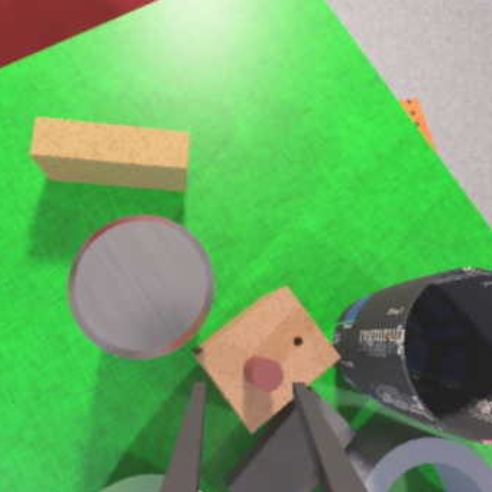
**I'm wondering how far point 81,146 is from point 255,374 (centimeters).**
18.3

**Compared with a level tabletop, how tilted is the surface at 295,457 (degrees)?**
0

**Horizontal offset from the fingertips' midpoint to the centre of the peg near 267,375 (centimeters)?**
1.7

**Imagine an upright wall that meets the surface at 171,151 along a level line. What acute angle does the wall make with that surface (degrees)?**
90

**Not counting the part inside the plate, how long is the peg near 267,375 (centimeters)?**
2.7

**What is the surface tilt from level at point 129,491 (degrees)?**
88

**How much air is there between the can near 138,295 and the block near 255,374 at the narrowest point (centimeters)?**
1.1

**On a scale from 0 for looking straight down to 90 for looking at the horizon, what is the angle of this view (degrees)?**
16

